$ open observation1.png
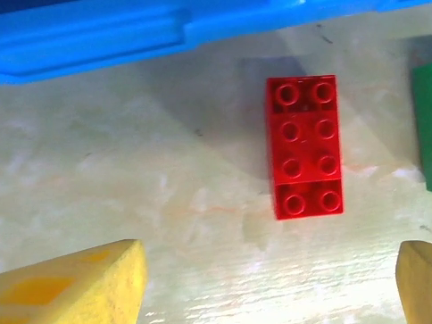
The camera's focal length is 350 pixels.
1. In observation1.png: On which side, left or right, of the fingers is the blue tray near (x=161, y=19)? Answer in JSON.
{"value": "left"}
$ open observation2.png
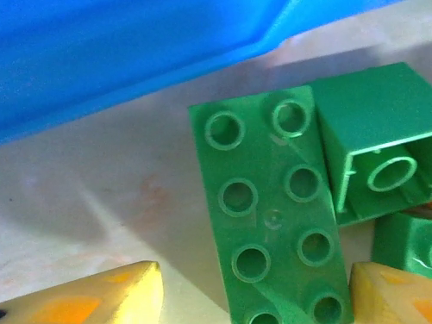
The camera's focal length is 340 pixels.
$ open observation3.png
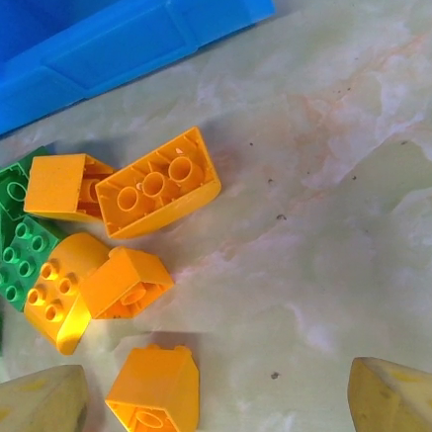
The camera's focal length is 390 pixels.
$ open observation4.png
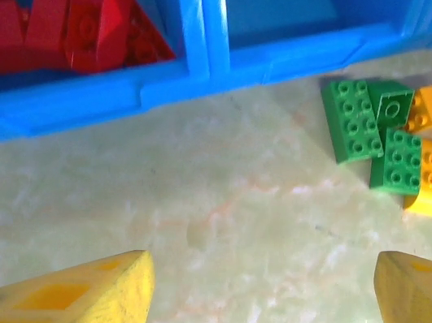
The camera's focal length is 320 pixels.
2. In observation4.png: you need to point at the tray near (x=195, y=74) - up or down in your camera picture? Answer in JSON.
{"value": "up"}
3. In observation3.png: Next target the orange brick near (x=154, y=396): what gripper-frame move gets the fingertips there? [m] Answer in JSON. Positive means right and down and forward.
{"right_m": -0.025, "down_m": 0.060, "forward_m": 0.049}
